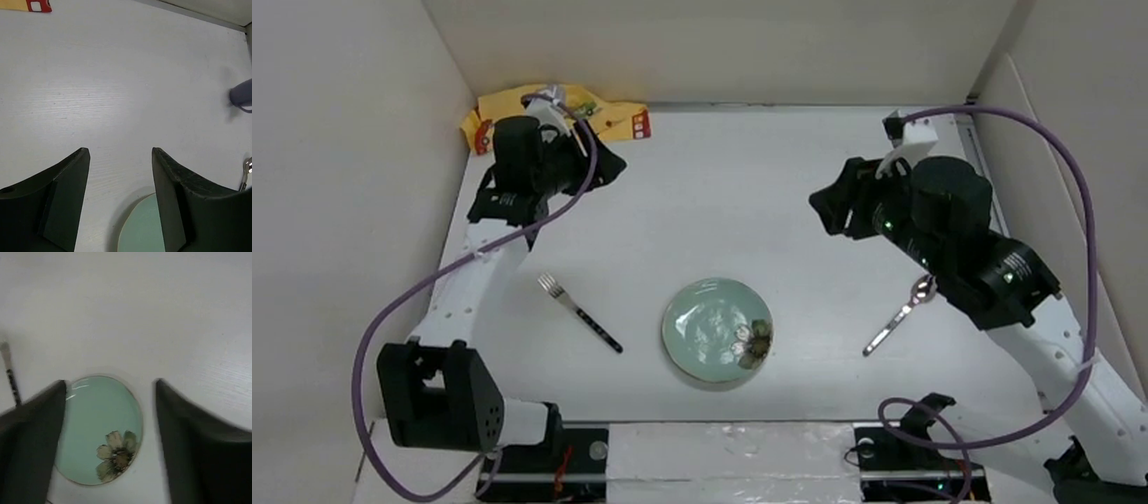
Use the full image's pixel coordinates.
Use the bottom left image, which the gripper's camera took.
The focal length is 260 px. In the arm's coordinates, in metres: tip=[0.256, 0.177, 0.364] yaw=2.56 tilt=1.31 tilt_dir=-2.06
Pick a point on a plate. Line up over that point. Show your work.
Plate: at (101, 427)
Spot straight below the gripper: (177, 437)
Error right in the image ≈ -0.139 m
Error up in the image ≈ 0.024 m
Image right, in the arm's axes = (cos(yaw), sin(yaw)) = (cos(2.56), sin(2.56)) = (-0.836, 0.549)
Image up, in the arm's axes = (-sin(yaw), cos(yaw)) = (-0.549, -0.836)
Move = error right * image right + error up * image up = -0.139 * (-0.836, 0.549) + 0.024 * (-0.549, -0.836) = (0.103, -0.096) m
Goal = tip + move = (0.256, 0.177) + (0.103, -0.096) = (0.359, 0.081) m
Length of the move = sqrt(0.103^2 + (-0.096)^2) = 0.141 m
Lined up before the move (within 0.02 m)? 0.141 >= 0.02, so no
